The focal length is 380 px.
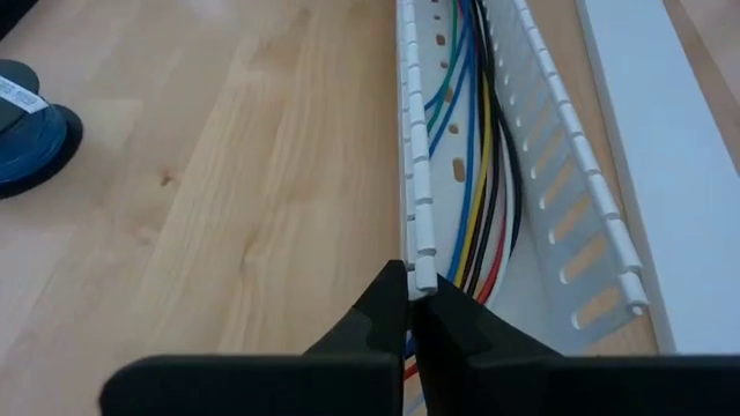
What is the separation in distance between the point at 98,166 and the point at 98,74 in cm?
8.1

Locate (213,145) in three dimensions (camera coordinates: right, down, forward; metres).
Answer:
(-0.090, -0.037, 0.211)

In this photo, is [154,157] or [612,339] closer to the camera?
[612,339]

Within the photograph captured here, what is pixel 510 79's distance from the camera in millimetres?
198

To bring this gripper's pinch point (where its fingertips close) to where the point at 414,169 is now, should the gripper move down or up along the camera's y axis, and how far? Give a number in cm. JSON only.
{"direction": "up", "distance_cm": 3.1}

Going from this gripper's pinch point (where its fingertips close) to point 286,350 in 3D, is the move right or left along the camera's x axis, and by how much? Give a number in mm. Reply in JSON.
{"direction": "left", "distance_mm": 46}

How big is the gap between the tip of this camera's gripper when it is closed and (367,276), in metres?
0.06

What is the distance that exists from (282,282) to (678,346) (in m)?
0.17

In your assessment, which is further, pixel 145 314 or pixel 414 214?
pixel 145 314

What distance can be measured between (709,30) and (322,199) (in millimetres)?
288

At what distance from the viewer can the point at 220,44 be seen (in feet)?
0.84

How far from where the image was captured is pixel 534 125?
0.17 meters

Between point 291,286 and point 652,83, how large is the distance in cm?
24.1

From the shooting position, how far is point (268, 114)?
22.2 cm

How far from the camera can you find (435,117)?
20.9 cm

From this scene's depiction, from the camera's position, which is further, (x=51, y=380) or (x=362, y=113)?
(x=362, y=113)

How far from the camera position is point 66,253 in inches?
7.01

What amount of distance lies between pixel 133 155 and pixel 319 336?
0.15 metres

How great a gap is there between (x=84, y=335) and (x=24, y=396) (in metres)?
0.03

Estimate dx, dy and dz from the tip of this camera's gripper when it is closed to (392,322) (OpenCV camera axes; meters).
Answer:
(-0.007, 0.001, -0.041)

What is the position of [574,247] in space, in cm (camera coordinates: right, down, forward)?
(7.1, 1.3, 13.1)

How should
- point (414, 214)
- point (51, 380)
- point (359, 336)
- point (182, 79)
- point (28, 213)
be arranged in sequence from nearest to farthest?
1. point (359, 336)
2. point (414, 214)
3. point (51, 380)
4. point (28, 213)
5. point (182, 79)

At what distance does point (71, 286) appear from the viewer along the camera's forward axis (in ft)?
0.56

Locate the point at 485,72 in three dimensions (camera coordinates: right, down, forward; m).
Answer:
(0.067, -0.082, 0.222)

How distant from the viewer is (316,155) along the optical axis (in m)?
0.21

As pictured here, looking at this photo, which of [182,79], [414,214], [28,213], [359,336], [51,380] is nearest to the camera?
[359,336]

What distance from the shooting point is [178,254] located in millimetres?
177
